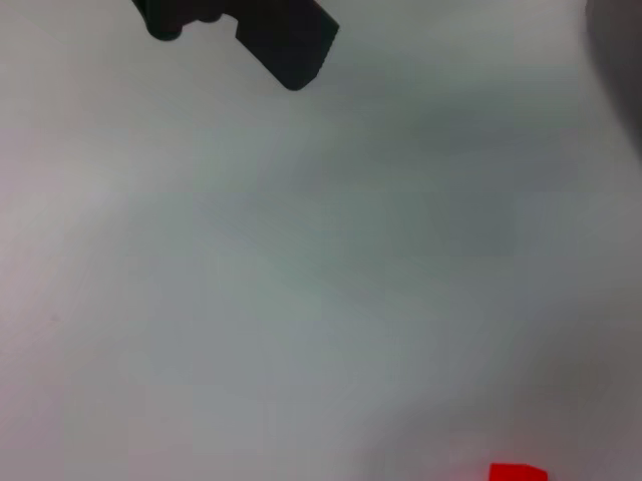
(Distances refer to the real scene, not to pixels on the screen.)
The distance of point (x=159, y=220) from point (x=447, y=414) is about 13.3 cm.
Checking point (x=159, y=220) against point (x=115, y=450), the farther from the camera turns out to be point (x=159, y=220).
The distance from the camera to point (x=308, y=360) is 21.3 cm.
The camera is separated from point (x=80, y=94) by 28.1 cm.
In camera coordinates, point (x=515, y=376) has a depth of 20.2 cm.
